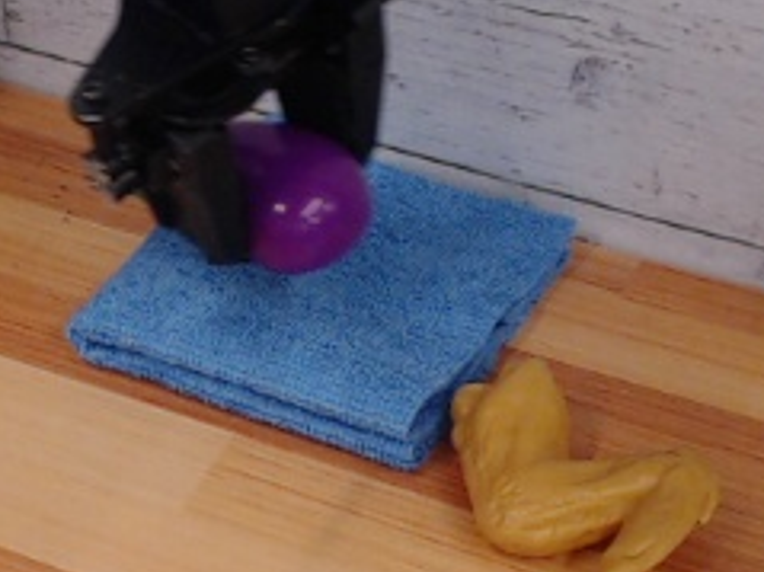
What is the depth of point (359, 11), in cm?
47.2
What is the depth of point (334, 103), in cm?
50.0
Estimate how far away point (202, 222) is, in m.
0.475
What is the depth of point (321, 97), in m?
0.503
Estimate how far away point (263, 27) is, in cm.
45.0
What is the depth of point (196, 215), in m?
0.473
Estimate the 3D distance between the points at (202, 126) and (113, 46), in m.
0.028
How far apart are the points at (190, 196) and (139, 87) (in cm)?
3.4
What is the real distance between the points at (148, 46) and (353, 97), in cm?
6.5
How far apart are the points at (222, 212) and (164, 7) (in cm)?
5.1
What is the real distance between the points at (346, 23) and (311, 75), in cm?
2.8
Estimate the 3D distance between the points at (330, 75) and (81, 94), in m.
0.079
